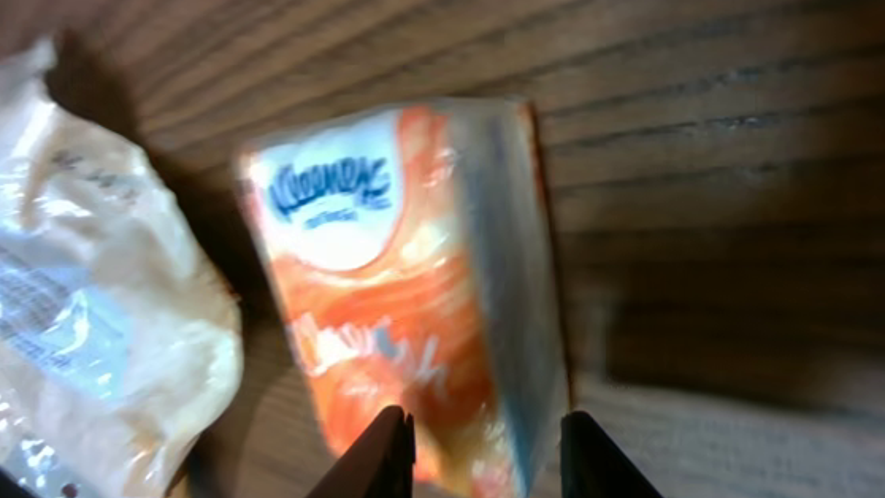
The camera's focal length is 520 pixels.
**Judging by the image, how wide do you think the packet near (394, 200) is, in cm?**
Approximately 5.4 cm.

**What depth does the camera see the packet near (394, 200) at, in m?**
0.080 m.

